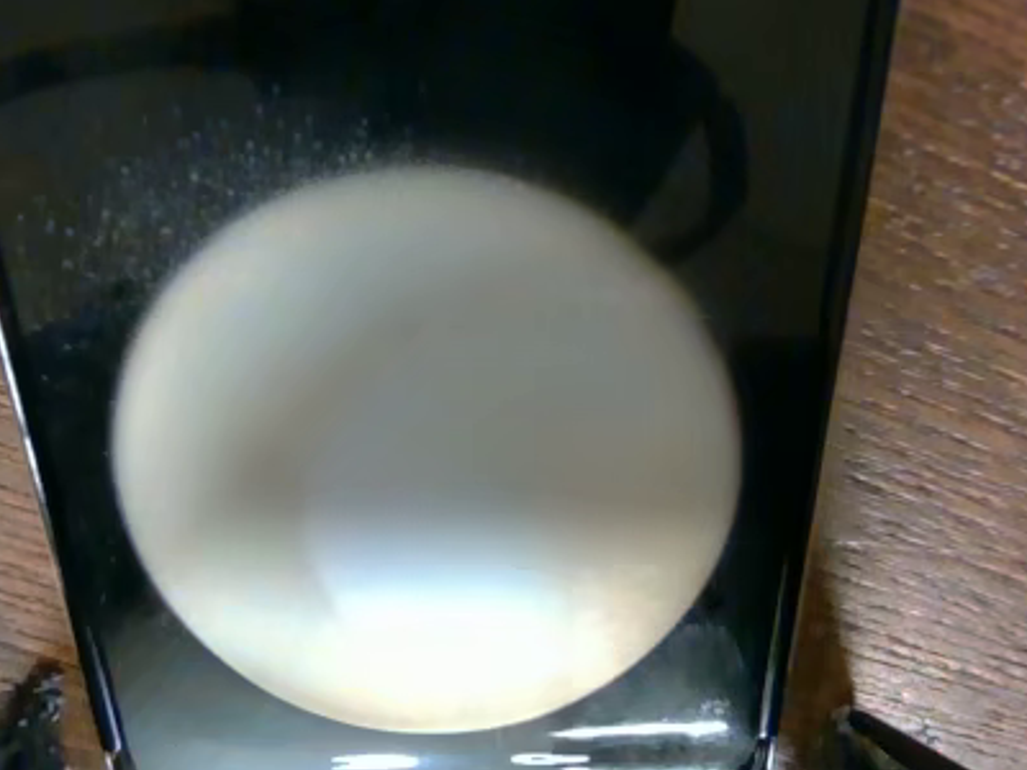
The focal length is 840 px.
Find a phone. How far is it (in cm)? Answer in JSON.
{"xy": [150, 106], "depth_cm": 7.0}
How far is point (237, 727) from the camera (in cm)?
9.7
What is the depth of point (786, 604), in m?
0.09
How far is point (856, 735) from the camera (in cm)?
9.0
